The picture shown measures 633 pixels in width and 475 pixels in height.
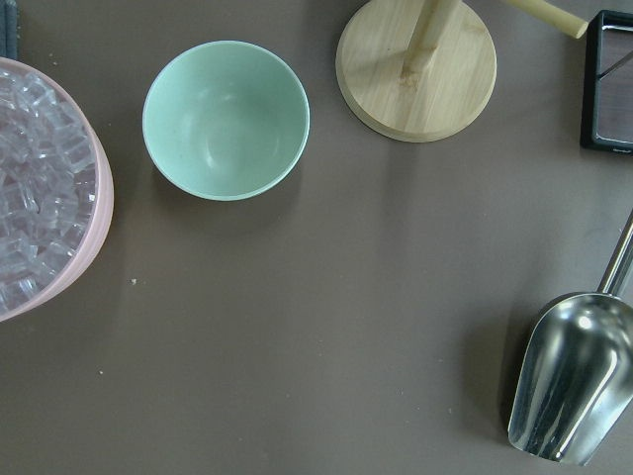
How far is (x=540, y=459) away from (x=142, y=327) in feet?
1.189

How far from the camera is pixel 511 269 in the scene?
413 mm

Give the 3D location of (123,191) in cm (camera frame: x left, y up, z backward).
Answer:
(17.8, 4.1, -41.8)

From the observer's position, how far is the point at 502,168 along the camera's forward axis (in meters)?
0.426

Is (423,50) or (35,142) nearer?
(35,142)

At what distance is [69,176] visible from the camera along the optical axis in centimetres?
34.8

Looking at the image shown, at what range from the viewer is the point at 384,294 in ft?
1.341

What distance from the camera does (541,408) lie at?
37.8cm

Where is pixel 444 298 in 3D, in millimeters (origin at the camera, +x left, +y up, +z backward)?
(-113, -56, -409)

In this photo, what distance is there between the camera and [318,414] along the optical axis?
394 mm

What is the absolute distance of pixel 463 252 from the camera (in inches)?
16.32

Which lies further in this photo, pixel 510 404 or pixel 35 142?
pixel 510 404

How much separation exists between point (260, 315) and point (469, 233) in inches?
7.98

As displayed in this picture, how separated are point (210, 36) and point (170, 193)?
15.8cm

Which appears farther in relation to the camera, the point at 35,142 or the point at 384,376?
the point at 384,376

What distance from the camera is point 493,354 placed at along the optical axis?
15.86 inches

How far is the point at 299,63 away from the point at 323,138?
0.077m

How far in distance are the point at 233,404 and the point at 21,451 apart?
0.184m

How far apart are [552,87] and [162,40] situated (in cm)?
37.6

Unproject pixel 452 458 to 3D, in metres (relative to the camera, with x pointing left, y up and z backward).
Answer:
(-0.115, -0.190, -0.390)

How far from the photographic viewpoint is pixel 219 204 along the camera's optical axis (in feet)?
1.371
